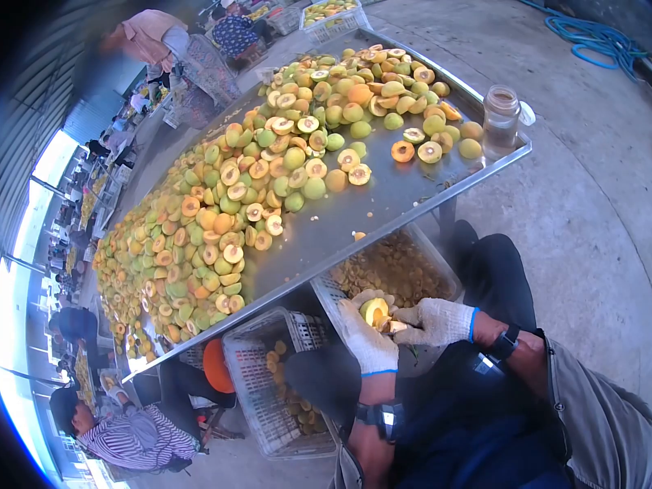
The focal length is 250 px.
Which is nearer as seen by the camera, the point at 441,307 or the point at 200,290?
the point at 441,307

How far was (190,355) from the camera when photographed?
1.093 meters

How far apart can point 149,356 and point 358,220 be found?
1199 mm

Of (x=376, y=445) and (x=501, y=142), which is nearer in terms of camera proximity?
(x=376, y=445)

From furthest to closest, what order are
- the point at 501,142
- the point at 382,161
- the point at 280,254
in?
the point at 280,254 > the point at 382,161 > the point at 501,142

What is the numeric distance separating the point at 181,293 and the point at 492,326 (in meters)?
0.869

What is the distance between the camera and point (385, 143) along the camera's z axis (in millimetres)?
685

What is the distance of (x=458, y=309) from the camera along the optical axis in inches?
14.35

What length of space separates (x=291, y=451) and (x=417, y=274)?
0.815 meters

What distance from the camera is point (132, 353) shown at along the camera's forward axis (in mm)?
1041

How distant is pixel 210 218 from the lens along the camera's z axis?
29.24 inches

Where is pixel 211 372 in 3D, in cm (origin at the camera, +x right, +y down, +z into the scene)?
(-55.0, 57.6, 96.6)

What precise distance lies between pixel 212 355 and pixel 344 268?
764mm

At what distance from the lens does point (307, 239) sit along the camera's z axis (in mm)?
698

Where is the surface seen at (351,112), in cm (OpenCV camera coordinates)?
(6.7, -39.3, 67.2)

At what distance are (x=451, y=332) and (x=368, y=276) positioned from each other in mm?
577

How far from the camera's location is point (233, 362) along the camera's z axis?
869mm

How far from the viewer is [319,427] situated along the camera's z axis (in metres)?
0.868

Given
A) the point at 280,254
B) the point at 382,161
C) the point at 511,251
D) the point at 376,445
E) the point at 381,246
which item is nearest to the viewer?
the point at 376,445

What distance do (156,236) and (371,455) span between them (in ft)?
3.021

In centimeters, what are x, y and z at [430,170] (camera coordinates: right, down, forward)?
(27.0, -19.9, 60.2)

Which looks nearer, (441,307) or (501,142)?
(441,307)

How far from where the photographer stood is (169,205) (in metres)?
0.728
